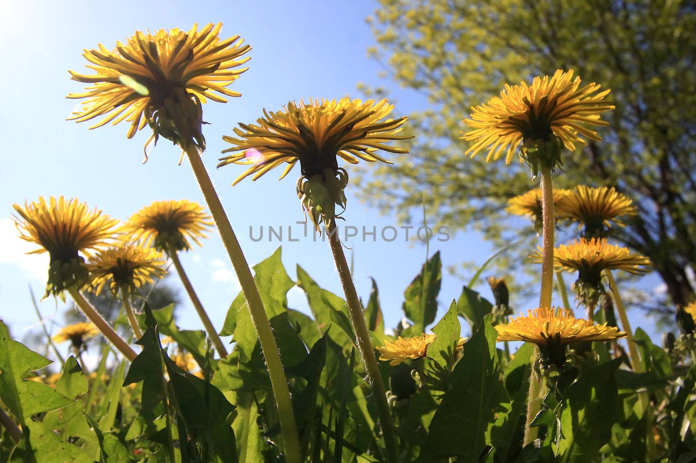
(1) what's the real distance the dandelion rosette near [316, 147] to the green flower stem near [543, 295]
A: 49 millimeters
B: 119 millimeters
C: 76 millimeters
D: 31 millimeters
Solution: C
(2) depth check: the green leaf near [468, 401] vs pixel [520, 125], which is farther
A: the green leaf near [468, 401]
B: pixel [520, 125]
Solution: B
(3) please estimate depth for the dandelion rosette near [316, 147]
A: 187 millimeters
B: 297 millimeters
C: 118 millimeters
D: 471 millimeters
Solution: A
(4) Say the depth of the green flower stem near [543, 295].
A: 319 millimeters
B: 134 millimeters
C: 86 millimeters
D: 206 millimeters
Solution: D
